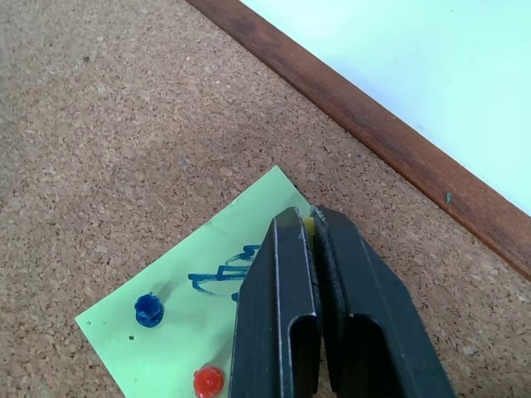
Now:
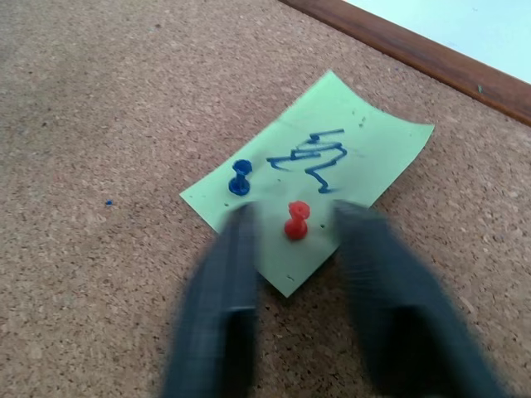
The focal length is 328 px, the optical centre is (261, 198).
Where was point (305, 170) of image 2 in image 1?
[232, 295]
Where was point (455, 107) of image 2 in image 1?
[418, 218]
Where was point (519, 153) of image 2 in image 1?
[481, 292]
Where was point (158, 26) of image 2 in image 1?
[86, 59]
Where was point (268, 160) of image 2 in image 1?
[190, 277]
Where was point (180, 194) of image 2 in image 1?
[76, 317]
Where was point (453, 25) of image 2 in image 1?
[429, 99]
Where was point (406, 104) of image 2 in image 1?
[363, 209]
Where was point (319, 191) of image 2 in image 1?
hidden
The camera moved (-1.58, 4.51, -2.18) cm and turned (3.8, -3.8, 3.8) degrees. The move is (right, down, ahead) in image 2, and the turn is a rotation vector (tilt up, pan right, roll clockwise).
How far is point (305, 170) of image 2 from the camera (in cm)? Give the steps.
In image 1: (232, 295)
Lens distortion: small
Without the rotation = (232, 295) rotated by (-3.8, 3.8, -3.8) degrees = (261, 320)
Parallax in y = 320 - 170 = 150 px
Pixels from centre = 320 - 198 = 122 px
Depth = (focal length * move down - pixels from centre * move ahead) / parallax = (328 * 4.51 - 122 * (-2.18)) / 150 = (1479.28 - (-265.96)) / 150 = 1745.24 / 150 = 11.6 cm
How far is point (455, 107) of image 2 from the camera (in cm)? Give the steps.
In image 1: (418, 218)
Lens distortion: small
Without the rotation = (418, 218) rotated by (-3.8, 3.8, -3.8) degrees = (448, 229)
Parallax in y = 229 - 107 = 122 px
Pixels from centre = 229 - 198 = 31 px
Depth = (focal length * move down - pixels from centre * move ahead) / parallax = (328 * 4.51 - 31 * (-2.18)) / 122 = (1479.28 - (-67.58)) / 122 = 1546.86 / 122 = 12.7 cm
